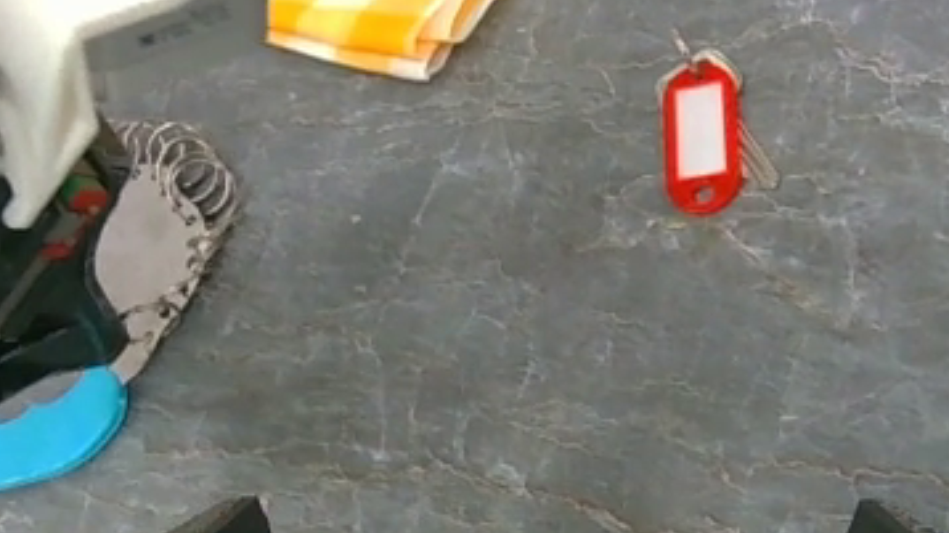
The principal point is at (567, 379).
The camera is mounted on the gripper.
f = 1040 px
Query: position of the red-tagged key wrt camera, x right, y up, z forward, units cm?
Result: 3.9, 8.4, 30.7
